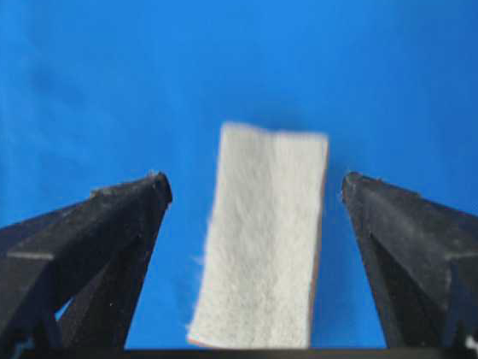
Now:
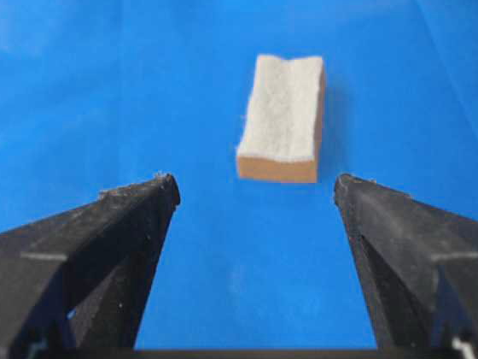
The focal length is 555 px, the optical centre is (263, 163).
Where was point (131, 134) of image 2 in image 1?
hidden
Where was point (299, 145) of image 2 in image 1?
[288, 325]
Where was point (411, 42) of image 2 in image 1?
[466, 79]
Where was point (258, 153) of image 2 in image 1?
[223, 342]
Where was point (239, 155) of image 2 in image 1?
[193, 340]
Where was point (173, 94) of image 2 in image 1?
[90, 162]
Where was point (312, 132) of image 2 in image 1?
[310, 299]
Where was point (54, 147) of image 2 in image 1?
out of view
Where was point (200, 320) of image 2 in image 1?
out of view
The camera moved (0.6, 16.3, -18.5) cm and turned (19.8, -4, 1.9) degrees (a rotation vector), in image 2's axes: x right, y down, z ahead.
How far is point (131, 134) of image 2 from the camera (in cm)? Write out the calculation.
Match in image 1: hidden, so can't triangulate
Estimated depth ≈ 44.6 cm
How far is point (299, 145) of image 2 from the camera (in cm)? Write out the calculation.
Match in image 1: (288, 325)
Lens distortion: small
Without the rotation = (288, 325) rotated by (-19.8, 4, -1.9) degrees = (346, 568)
Disparity in y = 568 − 145 = 423 px
Pixels from centre = 568 − 163 = 405 px
Depth = (focal length × move down − pixels from centre × move ahead) ÷ disparity = (555 × 16.3 − 405 × (-18.5)) ÷ 423 = (9046.5 − (-7492.5)) ÷ 423 = 16539 ÷ 423 = 39.1 cm
